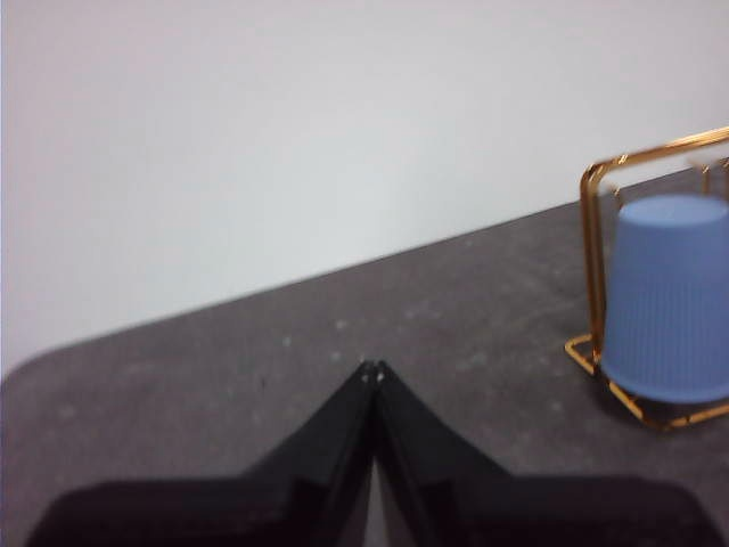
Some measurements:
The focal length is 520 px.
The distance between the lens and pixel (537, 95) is 74.6 centimeters.
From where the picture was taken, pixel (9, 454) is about 49.9 centimeters away.
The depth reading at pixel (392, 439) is 9.3 centimeters.
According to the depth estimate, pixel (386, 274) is 71.4 centimeters from the camera.
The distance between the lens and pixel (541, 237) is 70.7 centimeters.
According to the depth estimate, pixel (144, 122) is 66.1 centimeters from the camera.
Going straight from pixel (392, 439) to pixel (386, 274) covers 62.2 centimeters.
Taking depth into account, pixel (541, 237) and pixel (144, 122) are 54.2 centimeters apart.
